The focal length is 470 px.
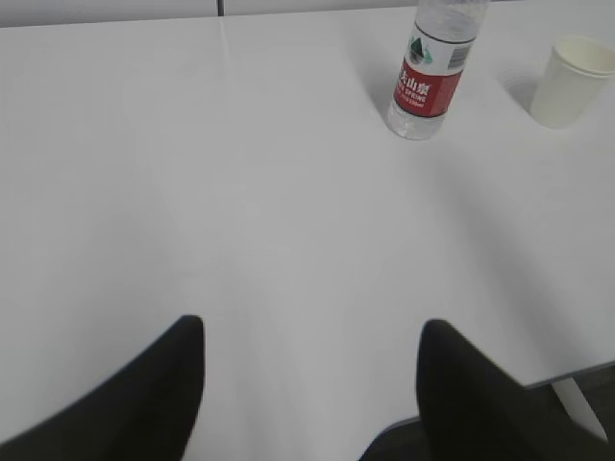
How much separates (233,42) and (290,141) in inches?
7.89

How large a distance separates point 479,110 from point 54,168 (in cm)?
45.8

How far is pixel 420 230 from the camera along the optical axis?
42.5 centimetres

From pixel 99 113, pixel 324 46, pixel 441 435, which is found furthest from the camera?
pixel 324 46

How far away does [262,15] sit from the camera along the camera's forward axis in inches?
26.15

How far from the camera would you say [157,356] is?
0.09 meters

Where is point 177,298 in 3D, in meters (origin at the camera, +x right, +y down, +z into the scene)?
(-0.097, 0.062, 0.353)

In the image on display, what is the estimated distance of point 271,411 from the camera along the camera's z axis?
30.7cm

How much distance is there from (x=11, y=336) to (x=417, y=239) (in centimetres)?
31.7

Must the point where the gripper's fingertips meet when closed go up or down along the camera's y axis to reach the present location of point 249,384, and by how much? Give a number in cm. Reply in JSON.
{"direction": "down", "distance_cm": 8.2}

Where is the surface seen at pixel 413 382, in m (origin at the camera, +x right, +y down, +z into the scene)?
(0.074, 0.118, 0.333)

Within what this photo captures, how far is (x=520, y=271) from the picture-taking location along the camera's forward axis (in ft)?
1.33

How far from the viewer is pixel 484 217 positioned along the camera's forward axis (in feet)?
1.46

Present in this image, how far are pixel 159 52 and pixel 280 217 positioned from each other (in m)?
0.29

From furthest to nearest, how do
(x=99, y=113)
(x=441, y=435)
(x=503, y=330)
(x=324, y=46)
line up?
(x=324, y=46), (x=99, y=113), (x=503, y=330), (x=441, y=435)

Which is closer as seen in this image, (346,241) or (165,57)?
(346,241)

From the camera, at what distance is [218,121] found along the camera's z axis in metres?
0.50

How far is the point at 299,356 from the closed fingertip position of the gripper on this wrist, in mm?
224

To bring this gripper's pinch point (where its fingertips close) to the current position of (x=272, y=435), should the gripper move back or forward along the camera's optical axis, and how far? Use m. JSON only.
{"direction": "forward", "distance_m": 0.178}

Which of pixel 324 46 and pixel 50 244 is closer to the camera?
pixel 50 244

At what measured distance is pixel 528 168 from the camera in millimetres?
501

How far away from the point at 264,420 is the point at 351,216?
0.19 m

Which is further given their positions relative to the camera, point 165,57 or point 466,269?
point 165,57

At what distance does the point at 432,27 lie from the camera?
1.437 feet

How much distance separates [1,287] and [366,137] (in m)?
0.35

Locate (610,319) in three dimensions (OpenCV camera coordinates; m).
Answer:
(0.244, 0.084, 0.384)

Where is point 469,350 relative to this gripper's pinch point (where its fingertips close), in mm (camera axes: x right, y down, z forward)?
(32, -3, -20)
